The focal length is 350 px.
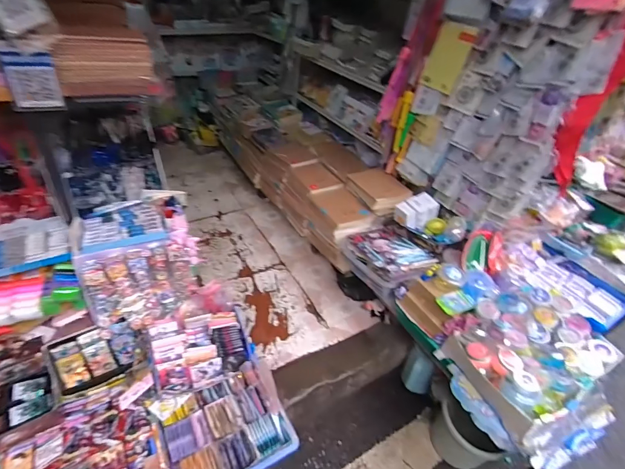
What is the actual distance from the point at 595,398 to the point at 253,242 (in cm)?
144.9

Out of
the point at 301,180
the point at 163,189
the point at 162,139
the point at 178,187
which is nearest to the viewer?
the point at 163,189

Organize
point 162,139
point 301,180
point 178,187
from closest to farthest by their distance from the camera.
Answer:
1. point 301,180
2. point 178,187
3. point 162,139

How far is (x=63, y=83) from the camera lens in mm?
818

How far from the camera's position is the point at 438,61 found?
1.26 meters

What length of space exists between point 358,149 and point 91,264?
137.9 cm

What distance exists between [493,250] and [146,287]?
1.28 metres

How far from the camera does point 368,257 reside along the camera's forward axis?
4.485ft

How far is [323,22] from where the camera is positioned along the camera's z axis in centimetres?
199.0

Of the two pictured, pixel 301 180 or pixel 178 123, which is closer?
pixel 301 180

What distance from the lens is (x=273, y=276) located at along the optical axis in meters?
1.68

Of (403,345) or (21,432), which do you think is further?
(403,345)

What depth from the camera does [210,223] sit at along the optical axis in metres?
1.93

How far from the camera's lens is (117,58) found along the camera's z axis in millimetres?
862

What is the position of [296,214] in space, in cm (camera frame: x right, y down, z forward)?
(-8.8, -10.4, 181.6)

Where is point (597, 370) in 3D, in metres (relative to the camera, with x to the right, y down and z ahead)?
(0.896, 0.429, 1.135)

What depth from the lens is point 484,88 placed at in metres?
1.18

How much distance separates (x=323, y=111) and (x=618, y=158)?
68.55 inches

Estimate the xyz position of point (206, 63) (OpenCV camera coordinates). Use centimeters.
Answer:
(-78.2, -124.9, 250.3)

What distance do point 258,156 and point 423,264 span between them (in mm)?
1138

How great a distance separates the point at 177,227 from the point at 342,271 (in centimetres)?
77.3

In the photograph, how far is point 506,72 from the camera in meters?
1.11

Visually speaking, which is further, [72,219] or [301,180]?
[301,180]
